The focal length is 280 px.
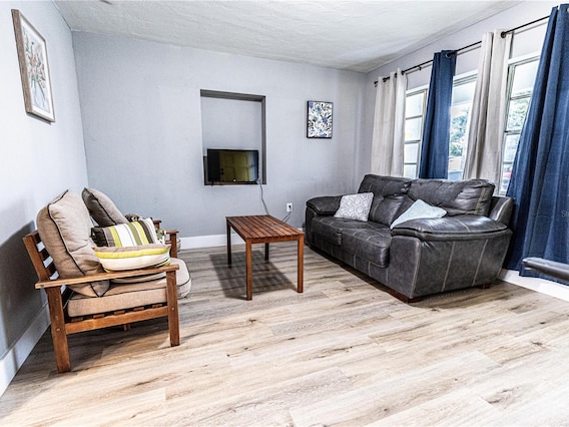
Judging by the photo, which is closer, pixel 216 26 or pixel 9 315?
pixel 9 315

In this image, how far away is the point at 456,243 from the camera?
2.18 meters

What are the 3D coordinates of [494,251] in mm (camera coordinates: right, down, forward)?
(1718, 309, 2379)

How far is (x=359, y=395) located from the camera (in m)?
1.35

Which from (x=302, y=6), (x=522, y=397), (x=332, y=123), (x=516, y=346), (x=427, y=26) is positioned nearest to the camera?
(x=522, y=397)

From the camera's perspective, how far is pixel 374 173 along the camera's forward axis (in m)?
4.19

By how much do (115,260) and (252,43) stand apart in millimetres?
2944

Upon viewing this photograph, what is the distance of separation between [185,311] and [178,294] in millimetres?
510

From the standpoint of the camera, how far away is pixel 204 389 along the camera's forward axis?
136cm

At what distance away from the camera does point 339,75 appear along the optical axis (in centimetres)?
426

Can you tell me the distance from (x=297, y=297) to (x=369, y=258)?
72 centimetres

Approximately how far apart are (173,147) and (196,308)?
7.17ft

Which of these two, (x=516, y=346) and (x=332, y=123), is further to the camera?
(x=332, y=123)

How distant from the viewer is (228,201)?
3.91 metres

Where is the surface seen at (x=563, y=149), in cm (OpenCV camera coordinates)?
(214, -49, 224)

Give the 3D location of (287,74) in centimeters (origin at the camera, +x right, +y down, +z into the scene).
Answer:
(3, -192, 393)

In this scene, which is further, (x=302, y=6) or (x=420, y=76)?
(x=420, y=76)

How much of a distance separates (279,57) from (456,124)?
2.33m

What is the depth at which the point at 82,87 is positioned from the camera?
10.1ft

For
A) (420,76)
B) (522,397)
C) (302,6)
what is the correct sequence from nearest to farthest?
(522,397), (302,6), (420,76)

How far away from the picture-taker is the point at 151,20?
2.76 metres

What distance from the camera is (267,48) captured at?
3.46 metres

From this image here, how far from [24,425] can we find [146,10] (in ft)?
10.2
